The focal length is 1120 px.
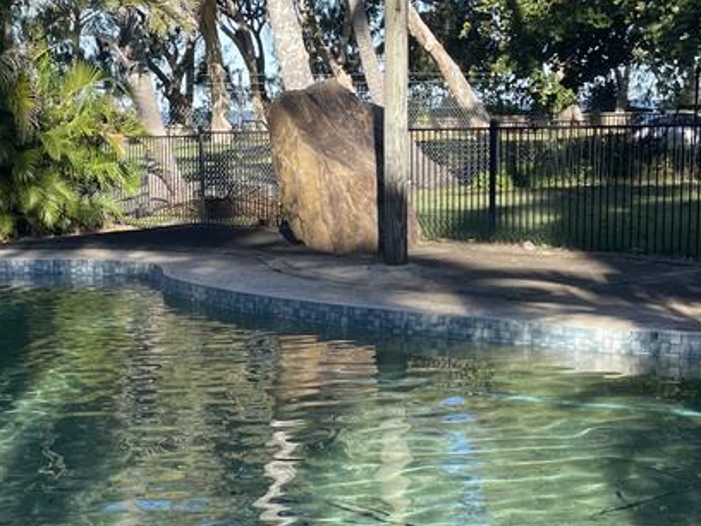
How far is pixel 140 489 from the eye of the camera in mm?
6521

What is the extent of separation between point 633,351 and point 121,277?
7493mm

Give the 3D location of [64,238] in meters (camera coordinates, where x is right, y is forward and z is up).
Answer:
(-4.48, 17.42, 0.39)

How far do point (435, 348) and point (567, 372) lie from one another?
4.62 ft

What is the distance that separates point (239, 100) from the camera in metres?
30.1

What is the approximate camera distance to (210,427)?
25.5 ft

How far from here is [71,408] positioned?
27.4ft

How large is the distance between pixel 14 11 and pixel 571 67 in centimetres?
1395

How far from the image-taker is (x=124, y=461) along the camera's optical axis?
7045 mm

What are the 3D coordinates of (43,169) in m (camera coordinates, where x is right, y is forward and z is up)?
(-4.78, 17.31, 1.46)

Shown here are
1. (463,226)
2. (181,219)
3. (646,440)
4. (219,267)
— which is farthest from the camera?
(181,219)

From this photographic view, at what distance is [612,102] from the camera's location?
3298 centimetres

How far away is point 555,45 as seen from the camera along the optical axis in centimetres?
2579

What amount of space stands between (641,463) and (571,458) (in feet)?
1.40

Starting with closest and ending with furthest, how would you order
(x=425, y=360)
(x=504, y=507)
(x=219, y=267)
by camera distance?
(x=504, y=507), (x=425, y=360), (x=219, y=267)

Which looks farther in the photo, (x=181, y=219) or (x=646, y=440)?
(x=181, y=219)

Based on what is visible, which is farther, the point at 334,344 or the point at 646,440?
the point at 334,344

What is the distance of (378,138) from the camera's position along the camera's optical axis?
15.4 m

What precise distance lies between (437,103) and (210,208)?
898 cm

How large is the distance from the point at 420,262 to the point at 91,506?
7993mm

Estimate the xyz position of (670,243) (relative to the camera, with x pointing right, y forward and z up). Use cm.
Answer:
(419, 1467, 26)

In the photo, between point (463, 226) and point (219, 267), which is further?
point (463, 226)

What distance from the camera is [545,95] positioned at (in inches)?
1032
